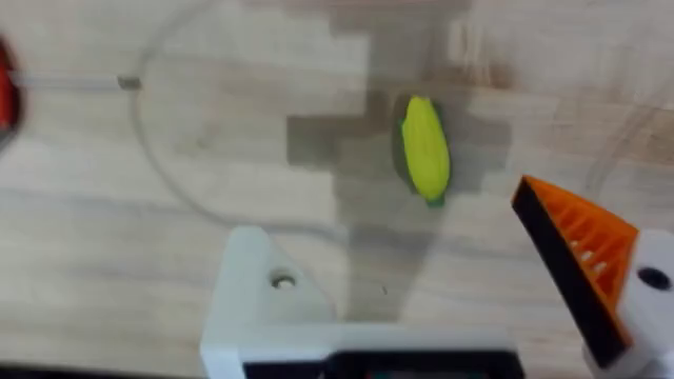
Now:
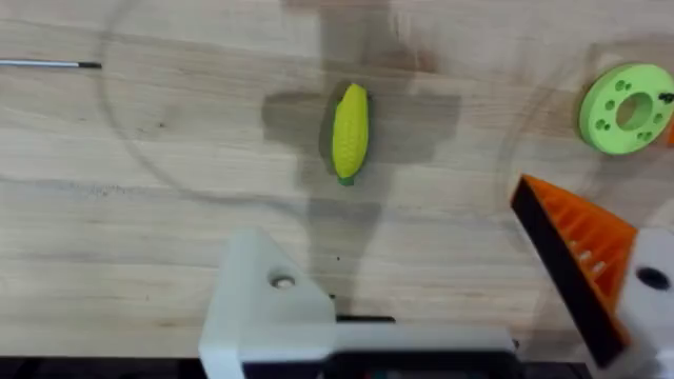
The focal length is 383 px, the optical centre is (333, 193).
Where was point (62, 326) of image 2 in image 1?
[94, 347]
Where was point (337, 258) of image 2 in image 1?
[383, 290]
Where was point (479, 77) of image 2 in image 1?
[563, 94]
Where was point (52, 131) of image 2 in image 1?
[90, 147]
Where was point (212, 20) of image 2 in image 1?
[257, 30]
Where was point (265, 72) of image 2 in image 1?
[313, 86]
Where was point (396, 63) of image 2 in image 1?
[463, 77]
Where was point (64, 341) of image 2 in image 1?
[96, 362]
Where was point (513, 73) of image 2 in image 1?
[606, 89]
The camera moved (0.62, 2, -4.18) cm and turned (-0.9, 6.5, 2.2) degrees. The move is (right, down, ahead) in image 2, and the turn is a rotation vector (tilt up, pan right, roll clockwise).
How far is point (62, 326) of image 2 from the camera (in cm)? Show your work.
Match in image 1: (94, 347)
Lens distortion: small
Without the rotation = (94, 347) rotated by (0.9, -6.5, -2.2) degrees = (37, 363)
Parallax in y = 363 − 326 = 37 px
Pixels from centre = 363 − 193 = 170 px
Depth = (focal length × move down − pixels from centre × move ahead) ÷ parallax = (383 × 2 − 170 × (-4.18)) ÷ 37 = (766 − (-710.6)) ÷ 37 = 1476.6 ÷ 37 = 39.9 cm
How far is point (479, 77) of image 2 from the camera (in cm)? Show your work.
Match in image 1: (563, 94)
Lens distortion: small
Without the rotation = (563, 94) rotated by (0.9, -6.5, -2.2) degrees = (504, 86)
Parallax in x = 504 − 479 = 25 px
Pixels from centre = 504 − 333 = 171 px
Depth = (focal length × move right − pixels from centre × move ahead) ÷ parallax = (383 × 0.62 − 171 × (-4.18)) ÷ 25 = (237.46 − (-714.78)) ÷ 25 = 952.24 ÷ 25 = 38.1 cm
